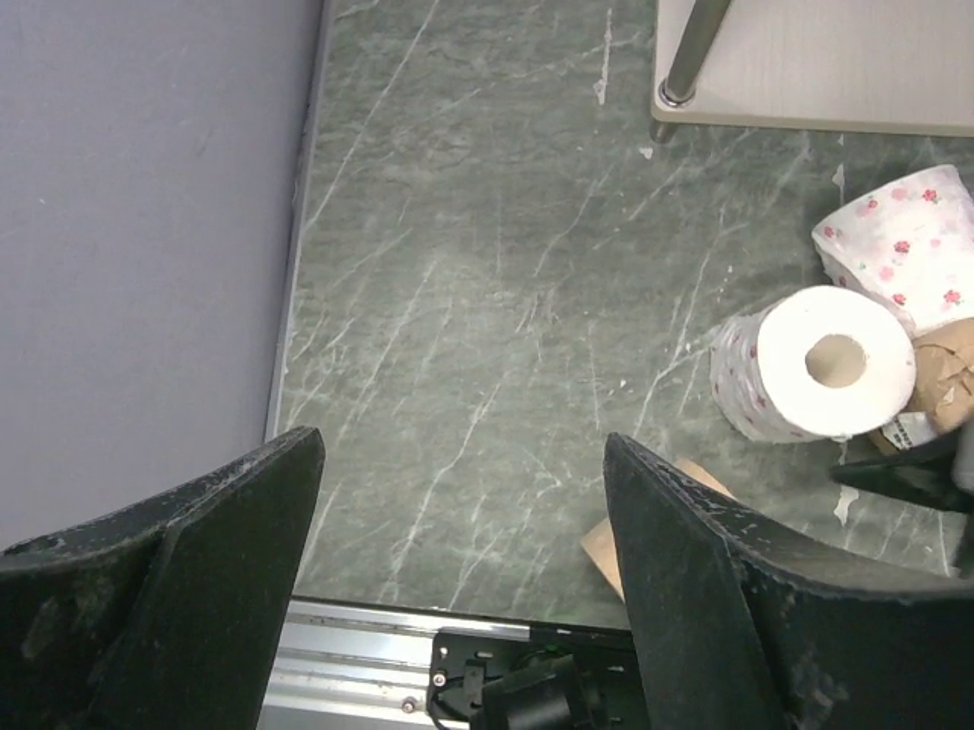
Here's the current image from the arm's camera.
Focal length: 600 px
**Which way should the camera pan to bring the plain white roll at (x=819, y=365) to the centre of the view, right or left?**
Right

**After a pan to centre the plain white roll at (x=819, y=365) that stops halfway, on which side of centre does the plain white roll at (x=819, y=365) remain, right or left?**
Right

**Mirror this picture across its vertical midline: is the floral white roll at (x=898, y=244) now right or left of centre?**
Left

